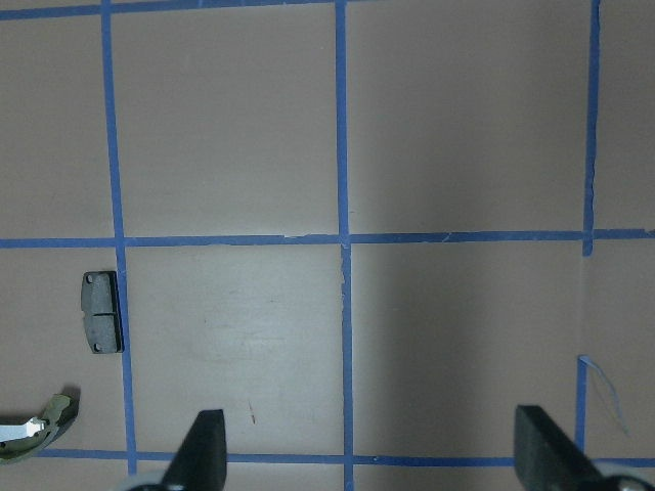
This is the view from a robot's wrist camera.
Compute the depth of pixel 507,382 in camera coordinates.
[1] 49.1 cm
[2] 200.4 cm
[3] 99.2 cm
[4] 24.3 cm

1

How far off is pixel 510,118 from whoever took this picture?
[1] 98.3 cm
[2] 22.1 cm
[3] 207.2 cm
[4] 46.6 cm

4

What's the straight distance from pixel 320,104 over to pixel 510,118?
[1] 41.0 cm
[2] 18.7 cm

2

